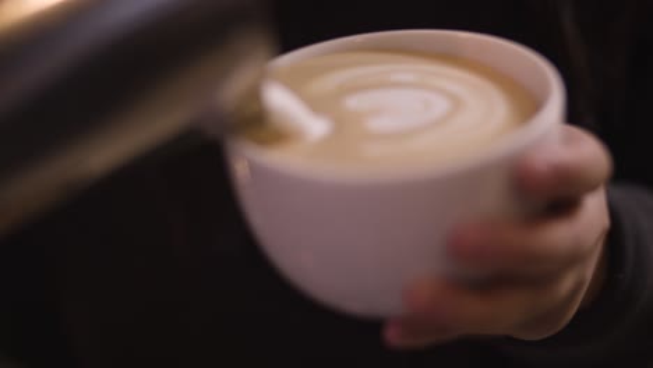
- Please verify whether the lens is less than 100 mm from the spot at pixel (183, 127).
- no
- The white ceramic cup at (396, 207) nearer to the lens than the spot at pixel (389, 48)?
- yes
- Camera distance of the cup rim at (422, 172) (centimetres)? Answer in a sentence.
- The cup rim at (422, 172) sits 33.6 cm from the camera.
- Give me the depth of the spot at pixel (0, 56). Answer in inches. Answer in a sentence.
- Relative to the camera, the spot at pixel (0, 56) sits at a depth of 12.5 in.
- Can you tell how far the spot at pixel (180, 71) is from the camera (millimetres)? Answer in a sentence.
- The range from the camera to the spot at pixel (180, 71) is 325 mm.
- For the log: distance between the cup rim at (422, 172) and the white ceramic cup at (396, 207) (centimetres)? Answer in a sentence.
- The vector from the cup rim at (422, 172) to the white ceramic cup at (396, 207) has a length of 1.4 cm.
